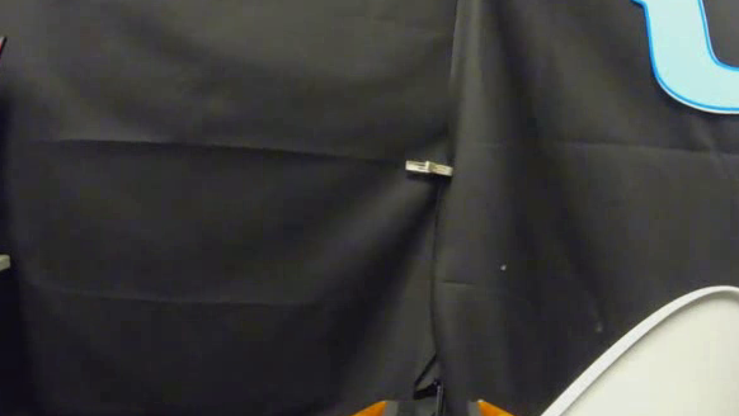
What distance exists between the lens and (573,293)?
0.760 m

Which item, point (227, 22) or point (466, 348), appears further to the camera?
point (466, 348)

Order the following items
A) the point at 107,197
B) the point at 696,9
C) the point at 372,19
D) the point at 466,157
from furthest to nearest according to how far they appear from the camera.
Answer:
the point at 466,157
the point at 372,19
the point at 107,197
the point at 696,9

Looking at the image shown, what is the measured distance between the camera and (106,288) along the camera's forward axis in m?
0.798

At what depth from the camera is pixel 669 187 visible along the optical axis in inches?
21.23

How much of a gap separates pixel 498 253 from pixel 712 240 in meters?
0.564

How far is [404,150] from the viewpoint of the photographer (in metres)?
0.957

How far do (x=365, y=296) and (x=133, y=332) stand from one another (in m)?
0.607

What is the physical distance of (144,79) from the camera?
69.2 centimetres

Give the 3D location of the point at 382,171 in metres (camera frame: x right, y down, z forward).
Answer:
(0.029, -0.097, 0.963)

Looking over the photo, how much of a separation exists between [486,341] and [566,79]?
2.522 ft

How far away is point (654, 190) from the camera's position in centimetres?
56.7

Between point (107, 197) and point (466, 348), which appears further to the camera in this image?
point (466, 348)

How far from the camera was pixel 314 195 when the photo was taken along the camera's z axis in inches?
36.02

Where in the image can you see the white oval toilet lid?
(679, 395)

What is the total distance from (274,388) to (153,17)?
1104mm

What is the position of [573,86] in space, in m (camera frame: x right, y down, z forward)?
(0.397, -0.292, 0.737)

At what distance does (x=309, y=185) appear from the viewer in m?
0.900
